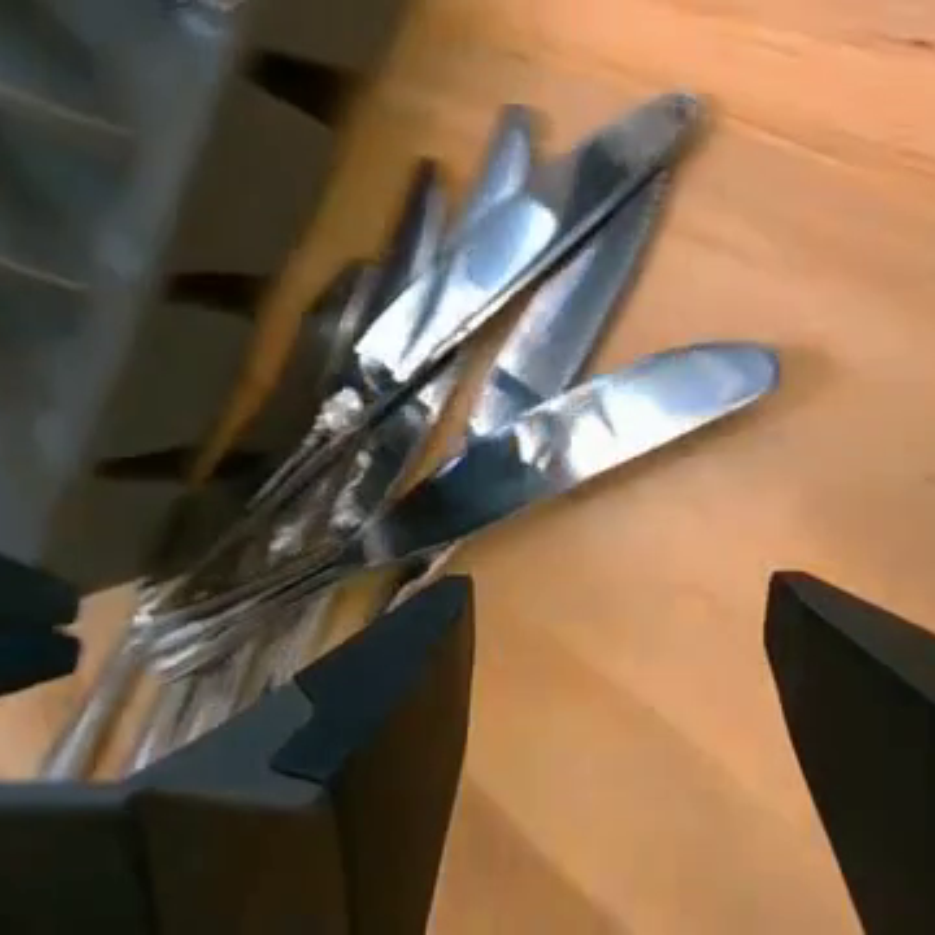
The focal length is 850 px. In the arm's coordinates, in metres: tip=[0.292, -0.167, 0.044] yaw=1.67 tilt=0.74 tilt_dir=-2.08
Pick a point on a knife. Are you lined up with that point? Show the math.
Knife: pixel (640, 406)
Going straight down, the gripper lands at: (777, 584)
Gap right in the picture ≈ -0.025 m
Gap up in the picture ≈ 0.033 m
Picture right, in the arm's axes = (cos(yaw), sin(yaw)) = (cos(1.67), sin(1.67)) = (-0.099, 0.995)
Picture up, in the arm's axes = (-sin(yaw), cos(yaw)) = (-0.995, -0.099)
Move = gap right × picture right + gap up × picture up = -0.025 × (-0.099, 0.995) + 0.033 × (-0.995, -0.099) = (-0.030, -0.028) m
Goal = tip + move = (0.292, -0.167) + (-0.030, -0.028) = (0.262, -0.195) m
Length of the move = √((-0.030)² + (-0.028)²) = 0.041 m
Lined up (within 0.02 m)? 0.041 ≥ 0.02, so no
